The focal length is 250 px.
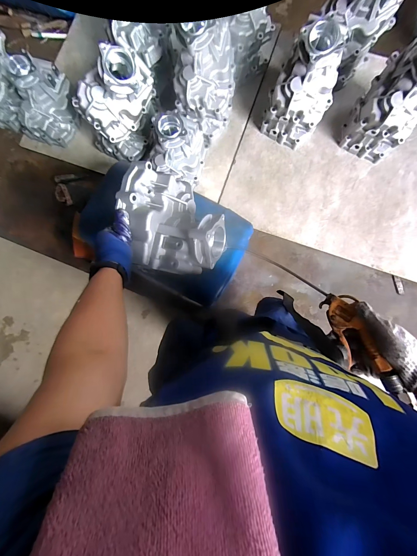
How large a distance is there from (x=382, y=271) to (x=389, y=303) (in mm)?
110

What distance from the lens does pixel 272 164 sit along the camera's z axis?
36.79 inches

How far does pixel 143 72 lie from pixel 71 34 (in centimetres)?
58.0

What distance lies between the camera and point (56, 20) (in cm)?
103.2

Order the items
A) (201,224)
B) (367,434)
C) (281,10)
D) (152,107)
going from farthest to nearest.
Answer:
1. (281,10)
2. (152,107)
3. (201,224)
4. (367,434)

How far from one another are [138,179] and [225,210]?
272 mm

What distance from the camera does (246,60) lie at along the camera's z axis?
86.2 cm

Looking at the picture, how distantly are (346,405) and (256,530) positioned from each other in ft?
0.404

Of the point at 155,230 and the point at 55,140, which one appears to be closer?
the point at 155,230

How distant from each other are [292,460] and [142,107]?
1.005m

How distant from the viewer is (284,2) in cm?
142.0

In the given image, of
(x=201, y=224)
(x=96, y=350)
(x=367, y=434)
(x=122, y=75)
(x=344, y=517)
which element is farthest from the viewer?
(x=122, y=75)

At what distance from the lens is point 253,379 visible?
0.634 ft

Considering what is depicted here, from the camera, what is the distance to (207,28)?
0.653 metres

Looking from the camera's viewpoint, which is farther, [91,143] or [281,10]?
[281,10]

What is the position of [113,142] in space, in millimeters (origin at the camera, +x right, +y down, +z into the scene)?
(-320, -455, 854)

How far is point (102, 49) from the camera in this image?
2.121 feet

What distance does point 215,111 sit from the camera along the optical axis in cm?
81.0

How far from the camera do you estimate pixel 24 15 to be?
1.020 m

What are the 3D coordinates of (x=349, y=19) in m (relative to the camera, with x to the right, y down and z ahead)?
(0.422, -0.769, 0.760)

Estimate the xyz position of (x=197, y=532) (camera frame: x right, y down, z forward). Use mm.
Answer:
(-4, 100, 100)

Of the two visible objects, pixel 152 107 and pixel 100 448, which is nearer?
pixel 100 448

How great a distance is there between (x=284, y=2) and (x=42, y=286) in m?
2.115
